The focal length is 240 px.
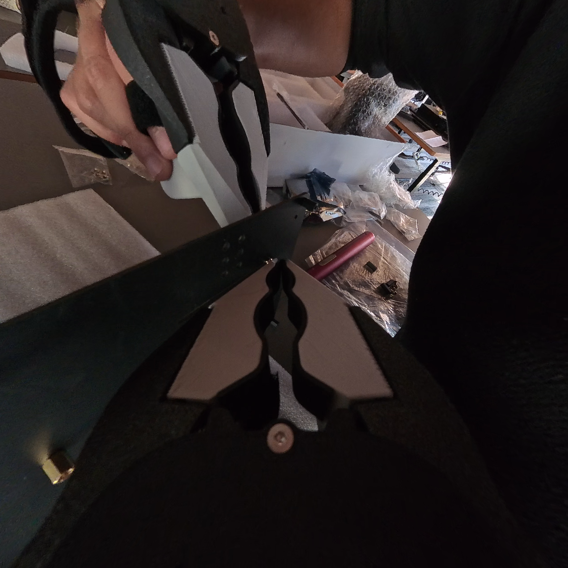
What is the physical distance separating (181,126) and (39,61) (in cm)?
11.0

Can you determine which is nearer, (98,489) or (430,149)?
(98,489)

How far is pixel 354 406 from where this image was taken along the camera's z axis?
62mm

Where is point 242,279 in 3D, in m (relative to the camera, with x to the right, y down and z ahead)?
(-0.023, -0.003, 0.132)

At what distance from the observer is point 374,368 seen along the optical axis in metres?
0.071

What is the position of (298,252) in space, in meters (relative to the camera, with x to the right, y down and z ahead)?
(0.019, -0.039, 0.299)

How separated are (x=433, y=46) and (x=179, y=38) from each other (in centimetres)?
23.3

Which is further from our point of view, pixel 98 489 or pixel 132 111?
pixel 132 111

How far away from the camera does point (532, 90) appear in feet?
0.553

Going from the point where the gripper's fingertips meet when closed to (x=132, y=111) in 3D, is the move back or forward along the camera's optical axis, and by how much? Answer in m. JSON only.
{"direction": "back", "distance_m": 0.028}

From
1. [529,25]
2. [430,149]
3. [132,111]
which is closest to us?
[132,111]

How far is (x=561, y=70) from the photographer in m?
0.155

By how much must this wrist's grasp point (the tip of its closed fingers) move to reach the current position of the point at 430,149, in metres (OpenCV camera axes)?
(1.198, -1.082, 1.796)

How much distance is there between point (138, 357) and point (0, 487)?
0.052m

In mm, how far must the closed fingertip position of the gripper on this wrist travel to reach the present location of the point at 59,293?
174

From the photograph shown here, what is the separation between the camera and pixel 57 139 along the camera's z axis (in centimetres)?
26.6

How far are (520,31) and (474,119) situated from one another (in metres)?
0.058

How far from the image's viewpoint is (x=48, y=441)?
8.2 cm

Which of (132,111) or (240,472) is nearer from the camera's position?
(240,472)

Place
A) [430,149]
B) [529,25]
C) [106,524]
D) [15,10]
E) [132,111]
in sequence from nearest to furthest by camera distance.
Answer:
[106,524] → [132,111] → [529,25] → [15,10] → [430,149]

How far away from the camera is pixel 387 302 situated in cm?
30.1

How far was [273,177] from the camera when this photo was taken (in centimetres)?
33.7

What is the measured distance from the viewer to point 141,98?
12.0cm

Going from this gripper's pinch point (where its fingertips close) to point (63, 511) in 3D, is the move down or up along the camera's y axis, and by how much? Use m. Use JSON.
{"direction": "down", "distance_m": 0.057}

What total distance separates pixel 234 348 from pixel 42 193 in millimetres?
277

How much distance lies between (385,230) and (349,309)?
33.3 centimetres

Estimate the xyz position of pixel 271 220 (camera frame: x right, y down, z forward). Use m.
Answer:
(-0.007, -0.034, 0.126)
